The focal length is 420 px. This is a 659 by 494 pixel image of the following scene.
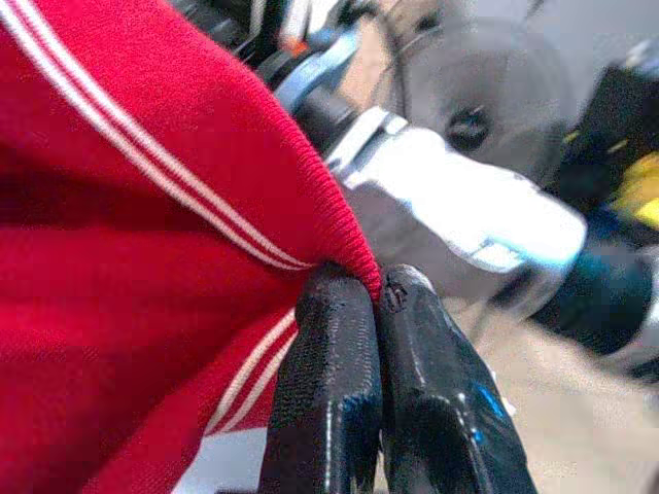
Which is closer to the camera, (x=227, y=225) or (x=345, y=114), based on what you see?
(x=227, y=225)

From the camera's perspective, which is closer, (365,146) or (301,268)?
(301,268)

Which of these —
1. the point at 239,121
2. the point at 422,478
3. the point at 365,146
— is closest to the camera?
the point at 422,478

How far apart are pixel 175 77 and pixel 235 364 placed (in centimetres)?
6.8

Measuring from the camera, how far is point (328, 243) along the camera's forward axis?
0.082 m

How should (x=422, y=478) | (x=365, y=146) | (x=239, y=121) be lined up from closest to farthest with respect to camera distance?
(x=422, y=478) → (x=239, y=121) → (x=365, y=146)

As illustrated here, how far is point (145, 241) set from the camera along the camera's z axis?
11.3 centimetres

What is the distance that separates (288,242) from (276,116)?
0.088ft

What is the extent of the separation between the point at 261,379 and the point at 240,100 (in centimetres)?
6.5

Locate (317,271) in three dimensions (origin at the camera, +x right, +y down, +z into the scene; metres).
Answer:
(-0.003, 0.004, 0.081)

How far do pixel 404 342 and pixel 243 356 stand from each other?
0.053 m

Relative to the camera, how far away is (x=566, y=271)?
0.579ft

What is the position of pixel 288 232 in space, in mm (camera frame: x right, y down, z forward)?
(-9, -4, 90)

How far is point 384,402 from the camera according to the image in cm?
6.5

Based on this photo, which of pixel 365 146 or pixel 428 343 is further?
pixel 365 146

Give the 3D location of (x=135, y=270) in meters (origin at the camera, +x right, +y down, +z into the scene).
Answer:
(-0.053, 0.006, 0.112)

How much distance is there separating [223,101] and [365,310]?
5.0 centimetres

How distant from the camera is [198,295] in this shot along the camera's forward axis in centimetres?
11.0

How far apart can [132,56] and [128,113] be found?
0.039 ft

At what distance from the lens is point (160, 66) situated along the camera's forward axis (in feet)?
0.283

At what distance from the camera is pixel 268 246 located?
0.099m

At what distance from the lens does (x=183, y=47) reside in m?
0.086

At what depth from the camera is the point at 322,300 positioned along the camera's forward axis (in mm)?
73
